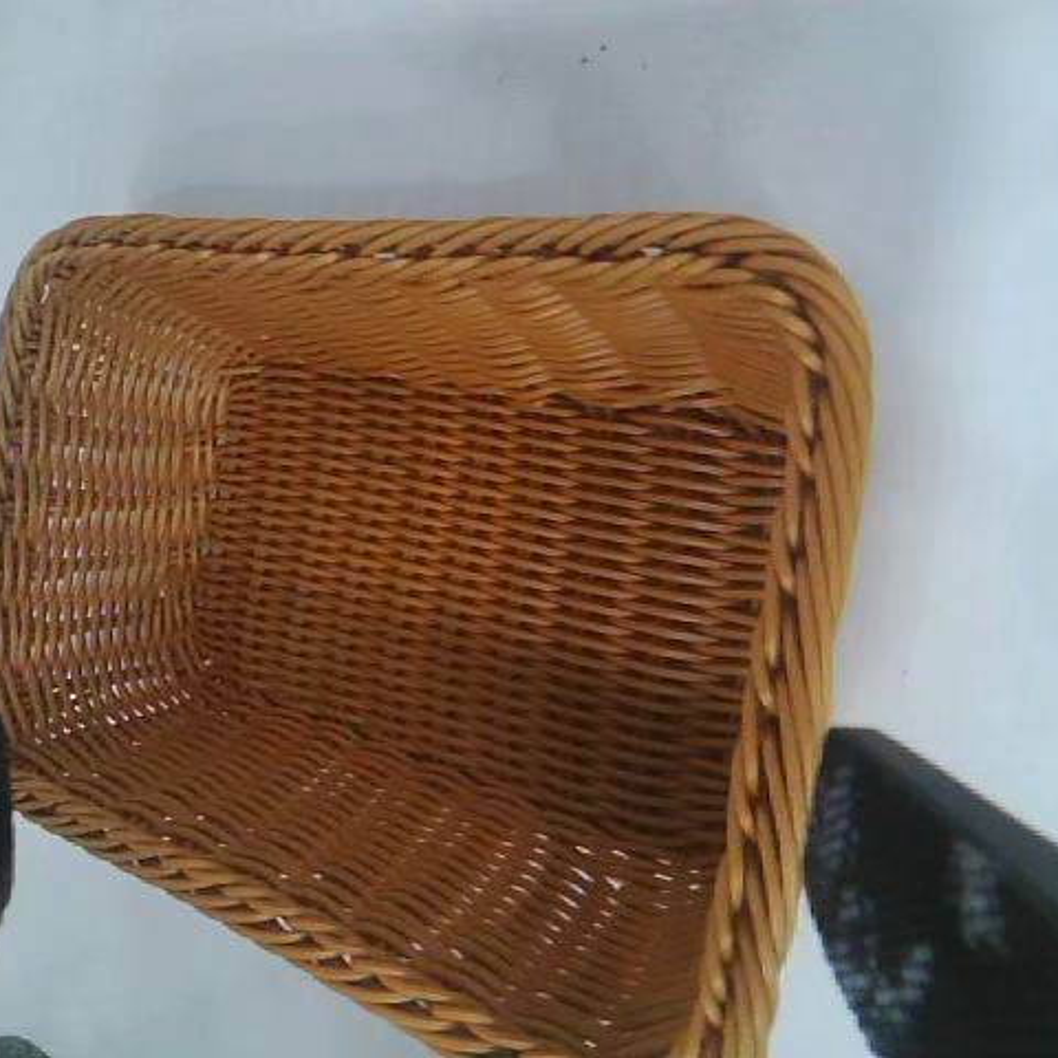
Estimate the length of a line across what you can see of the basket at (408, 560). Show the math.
Actual size: about 18.5 cm
Opposite edges: (350, 995), (453, 222)
Size in pixels = sqrt((453 - 350)^2 + (995 - 222)^2) = 780 px
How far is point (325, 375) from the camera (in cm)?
38.2
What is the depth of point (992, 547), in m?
0.275
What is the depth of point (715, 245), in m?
0.230
